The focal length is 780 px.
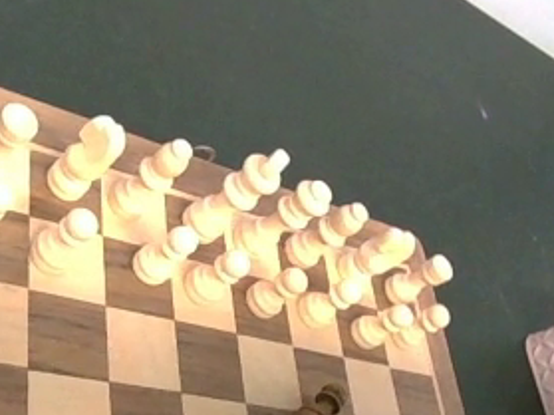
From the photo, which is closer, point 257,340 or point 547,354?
point 257,340

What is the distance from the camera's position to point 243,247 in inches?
13.32

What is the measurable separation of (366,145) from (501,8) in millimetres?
376

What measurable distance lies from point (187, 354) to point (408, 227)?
234mm

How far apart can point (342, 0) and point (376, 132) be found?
11.8cm

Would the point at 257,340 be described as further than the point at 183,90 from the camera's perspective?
No

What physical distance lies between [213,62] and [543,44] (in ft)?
1.73

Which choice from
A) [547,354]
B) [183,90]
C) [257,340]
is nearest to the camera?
[257,340]

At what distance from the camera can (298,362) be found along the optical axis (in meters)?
0.33

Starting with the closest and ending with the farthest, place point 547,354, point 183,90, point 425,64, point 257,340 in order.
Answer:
point 257,340 → point 183,90 → point 547,354 → point 425,64

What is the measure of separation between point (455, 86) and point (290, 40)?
186 millimetres

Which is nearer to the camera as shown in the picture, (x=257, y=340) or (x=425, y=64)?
(x=257, y=340)

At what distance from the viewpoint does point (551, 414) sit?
491 mm

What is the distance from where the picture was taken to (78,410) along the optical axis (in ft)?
0.81

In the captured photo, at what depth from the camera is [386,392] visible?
35.9cm

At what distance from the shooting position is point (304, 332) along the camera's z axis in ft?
1.12

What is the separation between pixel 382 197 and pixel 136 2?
0.19 m

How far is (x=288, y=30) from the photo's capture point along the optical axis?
1.674ft

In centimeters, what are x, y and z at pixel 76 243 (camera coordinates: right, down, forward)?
(-6.8, 1.2, 25.7)

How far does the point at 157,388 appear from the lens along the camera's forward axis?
0.27 m

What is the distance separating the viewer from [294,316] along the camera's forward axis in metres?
0.34

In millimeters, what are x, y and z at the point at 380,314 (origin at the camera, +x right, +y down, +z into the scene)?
(49, 53, 386)

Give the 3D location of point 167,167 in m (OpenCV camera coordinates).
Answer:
(-0.040, -0.014, 0.286)
